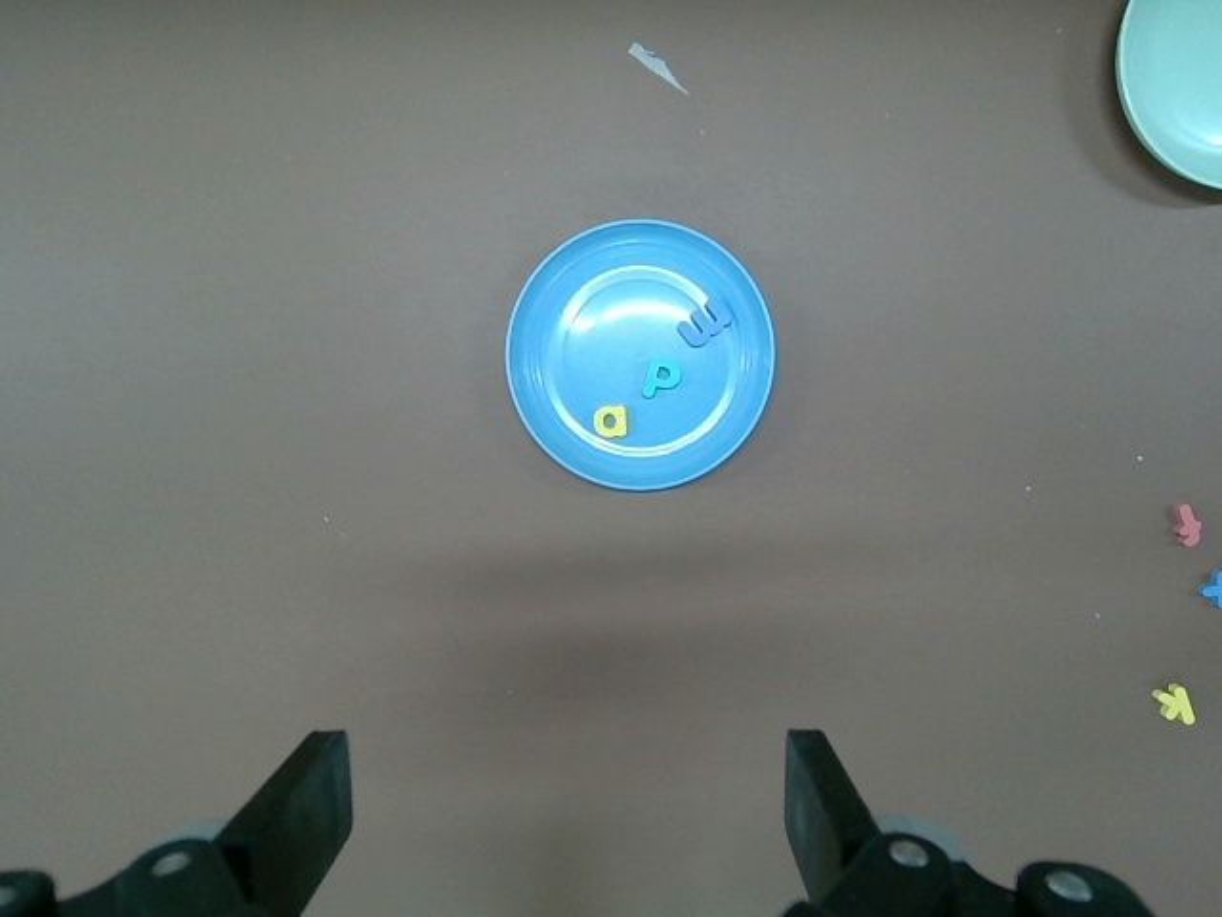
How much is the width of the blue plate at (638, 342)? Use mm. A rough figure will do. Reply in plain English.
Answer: It's about 197 millimeters across.
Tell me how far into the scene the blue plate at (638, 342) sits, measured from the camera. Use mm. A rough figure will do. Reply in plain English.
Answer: Its depth is about 561 millimeters.
